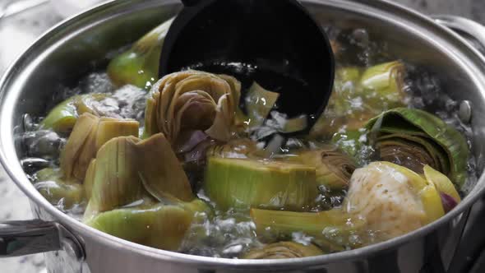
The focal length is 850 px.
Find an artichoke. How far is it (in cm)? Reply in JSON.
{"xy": [362, 210], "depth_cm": 43.5}
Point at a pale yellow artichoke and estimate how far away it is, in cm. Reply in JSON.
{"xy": [193, 105], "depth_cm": 47.4}
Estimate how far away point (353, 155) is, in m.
0.492
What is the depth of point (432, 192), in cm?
43.0
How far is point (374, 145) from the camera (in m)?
0.495
